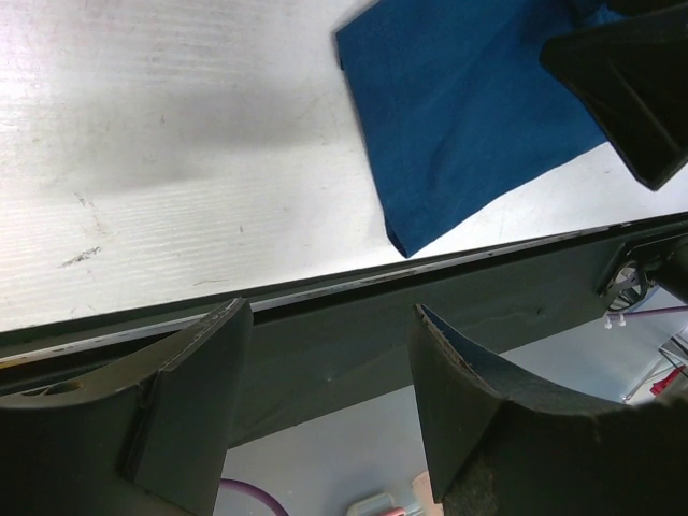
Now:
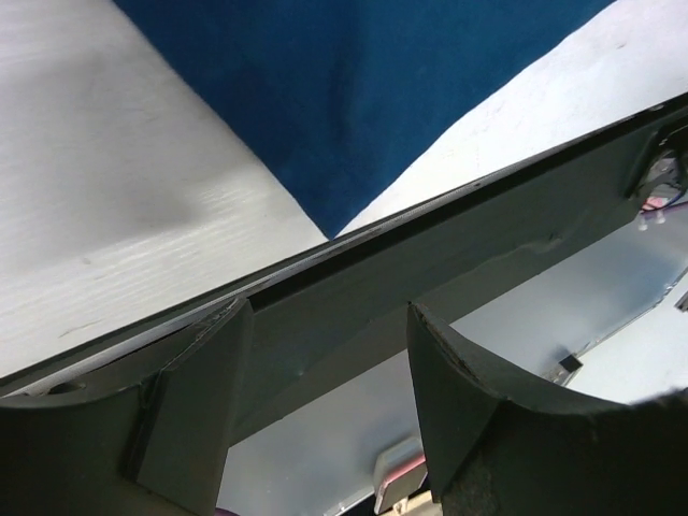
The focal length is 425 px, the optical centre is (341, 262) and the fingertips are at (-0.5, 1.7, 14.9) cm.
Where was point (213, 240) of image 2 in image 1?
[321, 239]
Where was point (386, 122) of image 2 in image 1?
[459, 184]
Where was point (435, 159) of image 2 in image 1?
[476, 222]
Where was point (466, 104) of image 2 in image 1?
[507, 186]
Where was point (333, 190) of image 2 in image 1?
[415, 223]
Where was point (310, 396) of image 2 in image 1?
[326, 408]
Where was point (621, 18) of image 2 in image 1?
[611, 152]
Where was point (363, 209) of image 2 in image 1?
[432, 241]
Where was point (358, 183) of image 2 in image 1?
[433, 222]
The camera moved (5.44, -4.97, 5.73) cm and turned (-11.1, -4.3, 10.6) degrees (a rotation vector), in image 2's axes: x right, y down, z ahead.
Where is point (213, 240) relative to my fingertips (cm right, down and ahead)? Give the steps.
In image 1: (321, 239)
Lens distortion: small
Corrected for the turn = (321, 239) rotated by (11.1, 4.3, -10.6) degrees = (341, 156)
Shift in x = 341 - 213 = 128 px
Pixels from centre = 341 - 341 = 0 px
Depth = (focal length · move right - pixels from centre · move ahead) / shift = (425 · 5.44 - 0 · 5.73) / 128 = (2312 - 0) / 128 = 2312 / 128 = 18.1 cm
Right of the camera = (x - centre x) · depth / focal length = (213 - 341) · 18.1 / 425 = -5.5 cm
Down from the camera = (y - centre y) · depth / focal length = (240 - 262) · 18.1 / 425 = -0.9 cm
Offset = (right, down, depth) - fingertips = (-5.5, -0.9, 18.1) - (-0.5, 1.7, 14.9) = (-5.0, -2.6, 3.2) cm
Would the fingertips close on that exact spot? no
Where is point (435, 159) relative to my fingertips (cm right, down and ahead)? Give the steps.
In image 1: (476, 222)
Lens distortion: small
Corrected for the turn = (476, 222) rotated by (11.1, 4.3, -10.6) degrees = (500, 105)
Shift in x = 500 - 435 = 65 px
Pixels from centre = 500 - 341 = 159 px
Depth = (focal length · move right - pixels from centre · move ahead) / shift = (425 · 5.44 - 159 · 5.73) / 65 = (2312 - 911.07) / 65 = 1400.93 / 65 = 21.6 cm
Right of the camera = (x - centre x) · depth / focal length = (435 - 341) · 21.6 / 425 = 4.8 cm
Down from the camera = (y - centre y) · depth / focal length = (159 - 262) · 21.6 / 425 = -5.2 cm
Offset = (right, down, depth) - fingertips = (4.8, -5.2, 21.6) - (-0.5, 1.7, 14.9) = (5.3, -6.9, 6.7) cm
Would the fingertips close on that exact spot? no
